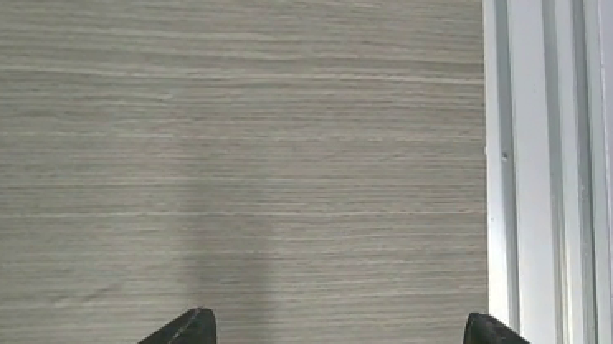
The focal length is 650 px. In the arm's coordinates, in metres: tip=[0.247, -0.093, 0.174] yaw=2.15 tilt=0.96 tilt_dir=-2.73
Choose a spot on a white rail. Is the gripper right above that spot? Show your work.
White rail: at (537, 95)
Spot straight below the gripper: (266, 303)
Error right in the image ≈ 0.153 m
Error up in the image ≈ 0.115 m
Image right, in the arm's axes = (cos(yaw), sin(yaw)) = (cos(2.15), sin(2.15)) = (-0.547, 0.837)
Image up, in the arm's axes = (-sin(yaw), cos(yaw)) = (-0.837, -0.547)
Move = error right × image right + error up × image up = 0.153 × (-0.547, 0.837) + 0.115 × (-0.837, -0.547) = (-0.180, 0.065) m
New position = tip + move = (0.247, -0.093) + (-0.180, 0.065) = (0.067, -0.028) m
Length of the move = √((-0.180)² + 0.065²) = 0.191 m
Lined up (within 0.02 m)? 0.191 ≥ 0.02, so no
